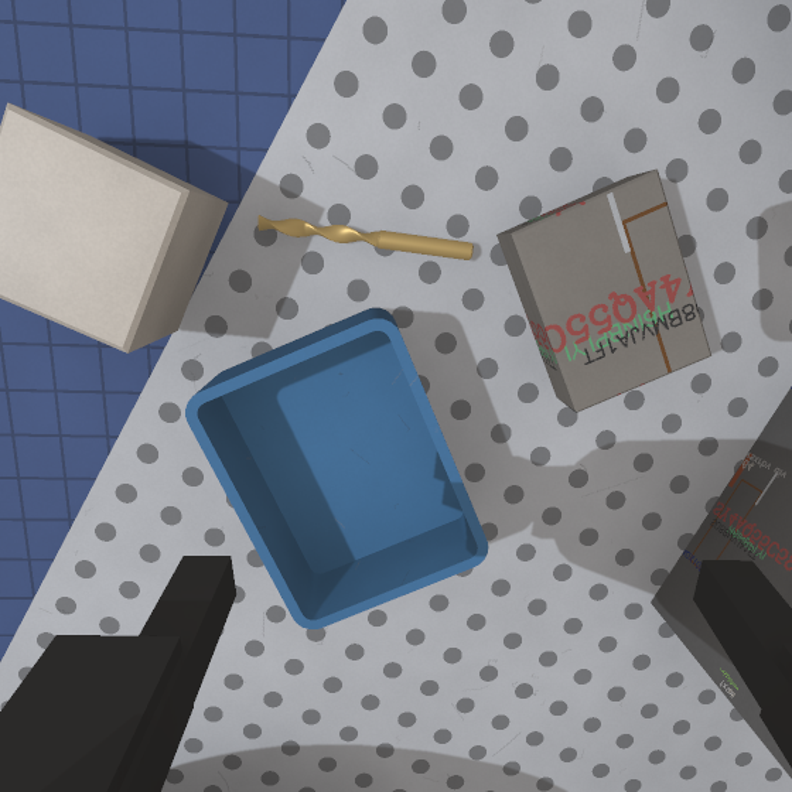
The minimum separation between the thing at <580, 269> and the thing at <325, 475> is 3.9 cm.
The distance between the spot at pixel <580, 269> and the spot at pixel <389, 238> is 5.6 cm.
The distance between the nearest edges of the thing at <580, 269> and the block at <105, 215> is 8.1 cm.
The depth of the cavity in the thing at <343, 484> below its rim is 2.6 cm.
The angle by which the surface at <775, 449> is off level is 90 degrees.
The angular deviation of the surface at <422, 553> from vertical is 0 degrees.
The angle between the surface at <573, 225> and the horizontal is 0 degrees.
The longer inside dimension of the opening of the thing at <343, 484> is 7.4 cm.
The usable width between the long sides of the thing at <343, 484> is 5.7 cm.
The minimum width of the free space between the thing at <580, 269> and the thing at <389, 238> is 0.8 cm.
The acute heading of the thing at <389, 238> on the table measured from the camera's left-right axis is 7 degrees.
